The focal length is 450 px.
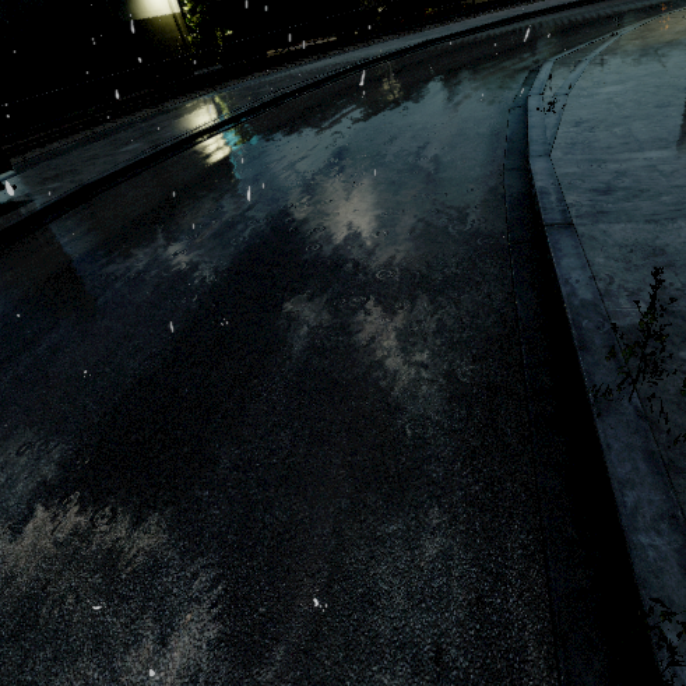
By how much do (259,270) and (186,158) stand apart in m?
8.98

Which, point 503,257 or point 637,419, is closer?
point 637,419

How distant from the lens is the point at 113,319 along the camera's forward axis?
6332 mm

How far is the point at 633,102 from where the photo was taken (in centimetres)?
838

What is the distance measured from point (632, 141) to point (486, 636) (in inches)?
296

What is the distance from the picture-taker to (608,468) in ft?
9.41

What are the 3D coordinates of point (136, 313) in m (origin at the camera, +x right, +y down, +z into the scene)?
(-2.92, -0.43, 6.32)

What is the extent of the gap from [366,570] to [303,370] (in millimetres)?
2105

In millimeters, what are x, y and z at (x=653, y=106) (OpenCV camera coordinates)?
(5745, -4388, 7972)

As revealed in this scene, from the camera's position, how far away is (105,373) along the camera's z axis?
17.5 feet

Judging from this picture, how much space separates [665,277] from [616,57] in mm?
11024

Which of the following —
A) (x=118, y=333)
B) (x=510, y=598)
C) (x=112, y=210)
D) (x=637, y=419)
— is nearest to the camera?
(x=510, y=598)

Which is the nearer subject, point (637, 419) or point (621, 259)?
point (637, 419)

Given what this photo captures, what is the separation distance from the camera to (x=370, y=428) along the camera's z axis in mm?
3876

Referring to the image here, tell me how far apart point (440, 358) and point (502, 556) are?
1.90 m

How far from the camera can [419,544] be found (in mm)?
3042

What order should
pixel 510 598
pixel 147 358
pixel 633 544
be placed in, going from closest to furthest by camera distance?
pixel 633 544, pixel 510 598, pixel 147 358

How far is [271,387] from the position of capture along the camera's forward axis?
4535 millimetres

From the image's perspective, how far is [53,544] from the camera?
3637 mm

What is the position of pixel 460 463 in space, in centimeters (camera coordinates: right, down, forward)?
(89, 90, 344)

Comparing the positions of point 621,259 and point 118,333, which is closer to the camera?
point 621,259

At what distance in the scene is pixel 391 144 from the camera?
10.3m

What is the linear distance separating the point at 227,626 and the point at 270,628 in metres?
0.28
